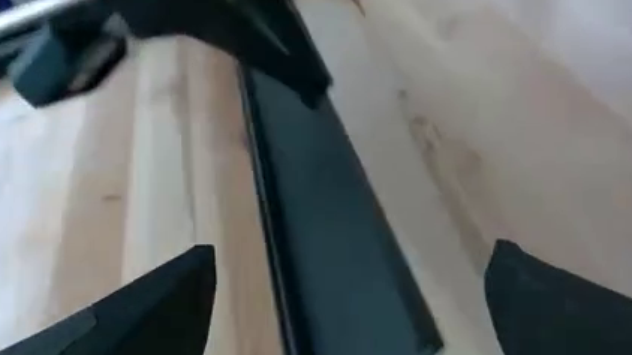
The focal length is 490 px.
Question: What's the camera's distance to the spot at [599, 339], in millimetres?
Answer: 70

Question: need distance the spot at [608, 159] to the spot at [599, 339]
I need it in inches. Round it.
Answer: 8

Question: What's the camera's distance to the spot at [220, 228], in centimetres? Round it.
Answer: 26

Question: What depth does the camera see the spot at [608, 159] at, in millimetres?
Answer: 231

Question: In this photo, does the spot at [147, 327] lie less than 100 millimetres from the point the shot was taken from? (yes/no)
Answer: Yes.

